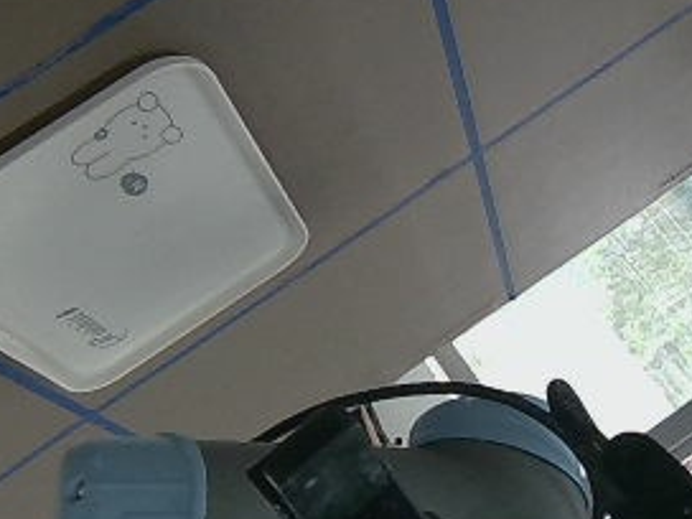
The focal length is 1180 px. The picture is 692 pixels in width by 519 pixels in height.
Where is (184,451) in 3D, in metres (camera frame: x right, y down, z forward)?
(-0.063, 0.076, 0.469)

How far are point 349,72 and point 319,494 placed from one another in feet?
1.712

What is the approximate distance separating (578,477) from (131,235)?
42.4 centimetres

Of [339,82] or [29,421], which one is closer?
[339,82]

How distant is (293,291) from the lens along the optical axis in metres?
1.051

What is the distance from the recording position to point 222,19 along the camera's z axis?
71.4cm

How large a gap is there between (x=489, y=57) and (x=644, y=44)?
0.661ft

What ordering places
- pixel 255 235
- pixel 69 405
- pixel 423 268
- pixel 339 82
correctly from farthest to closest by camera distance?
pixel 423 268 > pixel 69 405 > pixel 255 235 > pixel 339 82

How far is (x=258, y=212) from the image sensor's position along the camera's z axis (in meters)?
0.902

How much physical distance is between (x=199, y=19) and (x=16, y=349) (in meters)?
0.303

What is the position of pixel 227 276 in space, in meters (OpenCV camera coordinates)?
(-0.093, 0.014, 0.957)

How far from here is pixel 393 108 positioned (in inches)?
35.21

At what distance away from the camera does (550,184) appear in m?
1.174

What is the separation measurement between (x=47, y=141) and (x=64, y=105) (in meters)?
0.026

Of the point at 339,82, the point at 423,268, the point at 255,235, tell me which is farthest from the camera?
the point at 423,268

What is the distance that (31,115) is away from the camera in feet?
2.269

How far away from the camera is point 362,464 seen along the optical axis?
35.2 centimetres

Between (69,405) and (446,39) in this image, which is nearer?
(446,39)

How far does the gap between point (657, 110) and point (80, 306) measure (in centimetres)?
61.6

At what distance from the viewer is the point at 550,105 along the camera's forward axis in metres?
1.033

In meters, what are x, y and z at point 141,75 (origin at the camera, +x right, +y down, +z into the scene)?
(-0.116, -0.105, 0.707)

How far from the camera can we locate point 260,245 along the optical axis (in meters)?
0.944

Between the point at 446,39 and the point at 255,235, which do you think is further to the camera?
the point at 255,235
